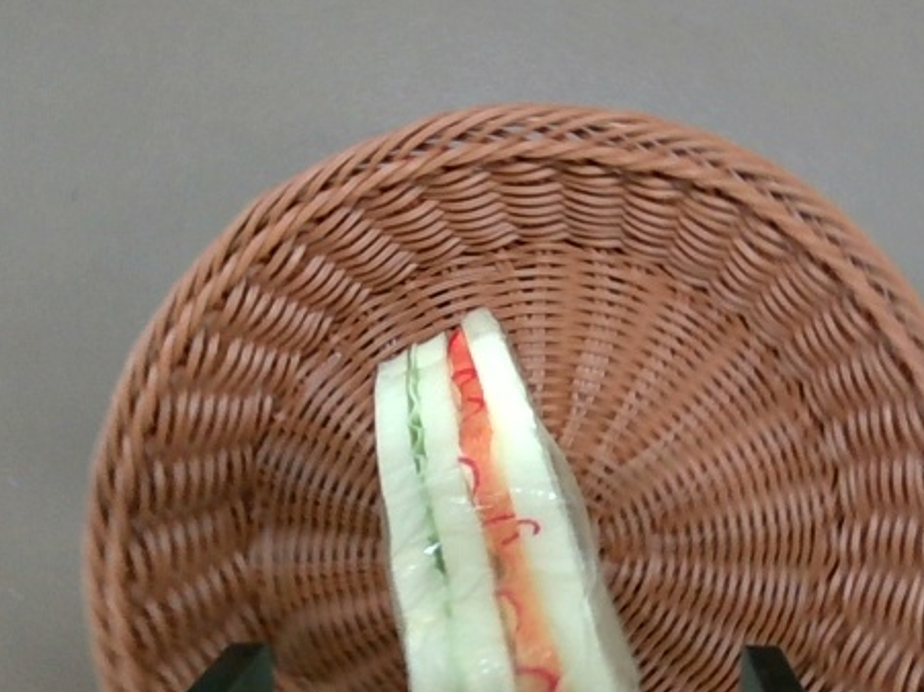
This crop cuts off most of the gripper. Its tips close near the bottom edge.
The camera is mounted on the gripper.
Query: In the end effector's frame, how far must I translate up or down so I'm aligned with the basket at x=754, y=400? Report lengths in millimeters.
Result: 32 up
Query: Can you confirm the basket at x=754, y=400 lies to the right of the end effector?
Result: yep
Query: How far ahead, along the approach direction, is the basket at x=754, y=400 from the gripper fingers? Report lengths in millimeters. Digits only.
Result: 136
